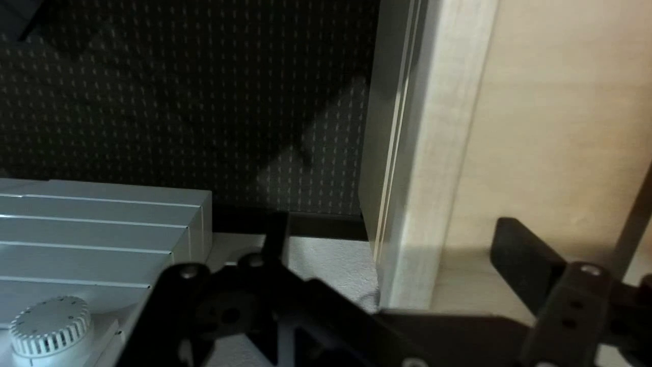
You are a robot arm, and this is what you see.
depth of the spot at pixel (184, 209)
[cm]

65.3 cm

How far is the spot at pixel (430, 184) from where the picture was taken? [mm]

151 mm

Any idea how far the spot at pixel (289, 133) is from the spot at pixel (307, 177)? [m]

0.116 m

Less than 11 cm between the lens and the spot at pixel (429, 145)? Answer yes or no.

no

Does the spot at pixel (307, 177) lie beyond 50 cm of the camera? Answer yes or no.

yes

